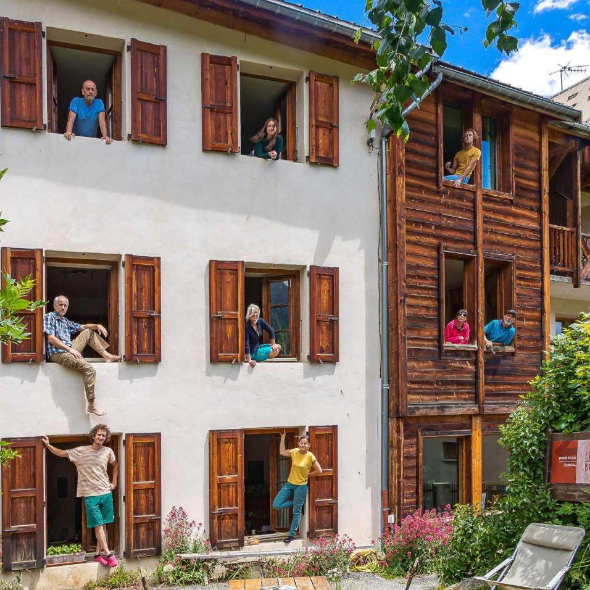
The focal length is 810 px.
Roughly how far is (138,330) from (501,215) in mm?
7114

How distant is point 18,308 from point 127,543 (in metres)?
6.69

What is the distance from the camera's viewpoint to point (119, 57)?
1116cm

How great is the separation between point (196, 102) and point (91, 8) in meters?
1.83

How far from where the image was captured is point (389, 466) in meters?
12.4

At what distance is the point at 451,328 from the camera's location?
44.6 feet

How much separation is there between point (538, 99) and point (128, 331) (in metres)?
8.48

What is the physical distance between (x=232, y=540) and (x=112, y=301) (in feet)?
11.9

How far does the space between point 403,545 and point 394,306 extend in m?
3.58

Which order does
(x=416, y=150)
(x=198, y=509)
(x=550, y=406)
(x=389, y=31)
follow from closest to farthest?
(x=389, y=31) < (x=550, y=406) < (x=198, y=509) < (x=416, y=150)

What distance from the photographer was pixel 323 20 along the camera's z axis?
11787mm

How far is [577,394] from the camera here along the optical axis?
878 centimetres

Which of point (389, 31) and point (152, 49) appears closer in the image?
point (389, 31)

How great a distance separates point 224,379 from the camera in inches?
444

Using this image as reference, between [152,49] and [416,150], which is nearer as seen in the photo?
[152,49]

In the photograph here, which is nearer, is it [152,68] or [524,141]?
[152,68]

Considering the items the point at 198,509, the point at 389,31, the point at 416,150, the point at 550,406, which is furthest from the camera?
the point at 416,150

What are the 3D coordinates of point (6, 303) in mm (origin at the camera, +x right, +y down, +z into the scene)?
(-1600, 50, 4482)

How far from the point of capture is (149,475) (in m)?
10.6

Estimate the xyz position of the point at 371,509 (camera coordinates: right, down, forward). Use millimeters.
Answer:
(1156, 3253, 12241)

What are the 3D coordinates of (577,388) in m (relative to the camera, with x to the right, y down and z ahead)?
(3.09, 1.02, 8.81)

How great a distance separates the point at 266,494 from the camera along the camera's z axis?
502 inches

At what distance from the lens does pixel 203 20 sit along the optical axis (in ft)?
37.4
